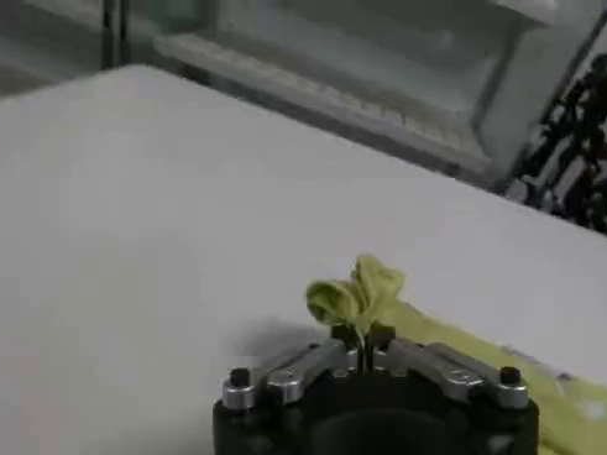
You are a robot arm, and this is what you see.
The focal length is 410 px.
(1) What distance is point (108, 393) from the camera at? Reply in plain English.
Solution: That's 205mm.
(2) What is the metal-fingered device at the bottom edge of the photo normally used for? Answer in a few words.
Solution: Gripping and holding objects.
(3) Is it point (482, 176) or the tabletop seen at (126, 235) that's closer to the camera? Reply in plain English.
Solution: The tabletop seen at (126, 235) is closest.
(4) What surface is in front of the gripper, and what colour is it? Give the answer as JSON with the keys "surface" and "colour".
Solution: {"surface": "tabletop", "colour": "white"}
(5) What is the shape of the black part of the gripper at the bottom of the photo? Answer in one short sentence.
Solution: It has a rounded shape.
